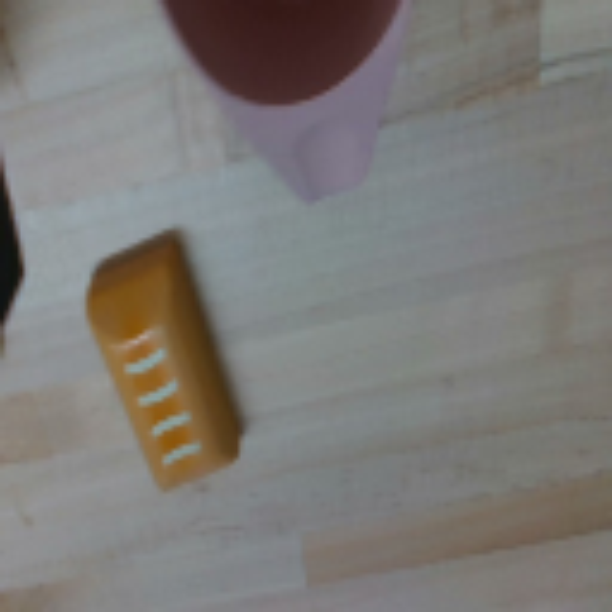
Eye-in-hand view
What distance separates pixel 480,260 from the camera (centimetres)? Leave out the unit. 30
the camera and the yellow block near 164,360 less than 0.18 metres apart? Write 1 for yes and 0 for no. 0
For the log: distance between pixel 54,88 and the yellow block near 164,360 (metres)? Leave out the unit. 0.10
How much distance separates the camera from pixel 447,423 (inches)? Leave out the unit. 13
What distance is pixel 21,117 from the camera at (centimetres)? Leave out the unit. 26
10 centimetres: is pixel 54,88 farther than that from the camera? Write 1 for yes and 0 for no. 1
